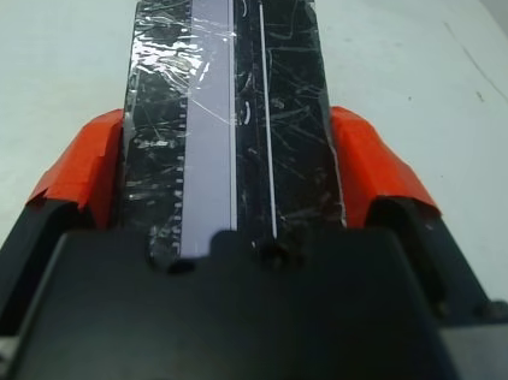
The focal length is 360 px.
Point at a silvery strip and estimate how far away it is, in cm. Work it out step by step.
Pixel: (213, 89)
Edge pixels: (187, 120), (235, 122)
Size in the image = sqrt((235 - 187)^2 + (122 - 120)^2) = 48 px
Physical size: about 1.5 cm
Distance from the camera = focal length * physical size / size in the image = 360 * 1.5 / 48 = 11.2 cm
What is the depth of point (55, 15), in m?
0.190
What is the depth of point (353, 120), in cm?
11.1
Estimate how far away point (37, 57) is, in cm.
17.0
